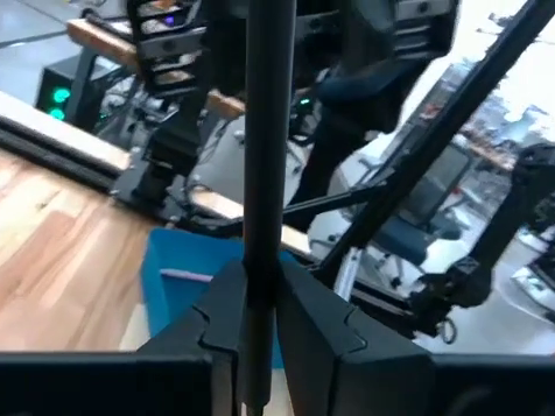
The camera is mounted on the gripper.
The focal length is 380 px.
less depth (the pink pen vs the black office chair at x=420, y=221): The pink pen
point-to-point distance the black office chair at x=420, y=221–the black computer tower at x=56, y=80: 96.8 inches
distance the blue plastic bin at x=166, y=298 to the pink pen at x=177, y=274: 1.9 inches
